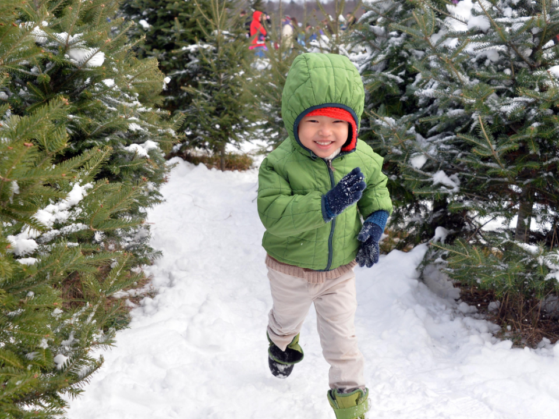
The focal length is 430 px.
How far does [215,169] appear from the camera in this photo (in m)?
7.19

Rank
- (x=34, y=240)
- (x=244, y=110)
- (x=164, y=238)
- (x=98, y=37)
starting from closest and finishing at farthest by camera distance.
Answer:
(x=34, y=240) → (x=98, y=37) → (x=164, y=238) → (x=244, y=110)

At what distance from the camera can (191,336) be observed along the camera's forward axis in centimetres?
318

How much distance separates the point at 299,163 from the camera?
231 centimetres

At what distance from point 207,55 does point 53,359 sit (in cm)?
602

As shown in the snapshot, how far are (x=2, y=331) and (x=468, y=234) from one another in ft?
11.8

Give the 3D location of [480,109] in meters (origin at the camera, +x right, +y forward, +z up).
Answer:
(1.41, 3.02, 0.70)

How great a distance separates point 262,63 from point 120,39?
469 cm

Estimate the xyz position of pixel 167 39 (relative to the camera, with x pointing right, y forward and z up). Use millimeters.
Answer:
(-1816, 6987, 2761)

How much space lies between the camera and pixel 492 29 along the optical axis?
3.22 meters

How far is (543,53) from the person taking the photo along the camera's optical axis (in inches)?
122

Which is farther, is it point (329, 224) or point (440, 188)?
point (440, 188)

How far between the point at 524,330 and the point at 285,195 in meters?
2.25

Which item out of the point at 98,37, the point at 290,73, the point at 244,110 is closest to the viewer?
the point at 290,73

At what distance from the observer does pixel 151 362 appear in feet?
9.28

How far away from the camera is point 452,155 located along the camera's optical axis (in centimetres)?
343

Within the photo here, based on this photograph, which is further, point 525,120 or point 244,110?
point 244,110

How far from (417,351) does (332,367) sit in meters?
1.07

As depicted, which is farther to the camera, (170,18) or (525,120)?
(170,18)

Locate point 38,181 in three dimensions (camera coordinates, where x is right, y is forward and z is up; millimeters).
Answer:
(-756, 1352, 89)

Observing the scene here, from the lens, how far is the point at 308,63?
7.16 ft

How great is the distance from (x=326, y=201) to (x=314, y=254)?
1.27 feet

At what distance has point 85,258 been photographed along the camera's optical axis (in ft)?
5.61
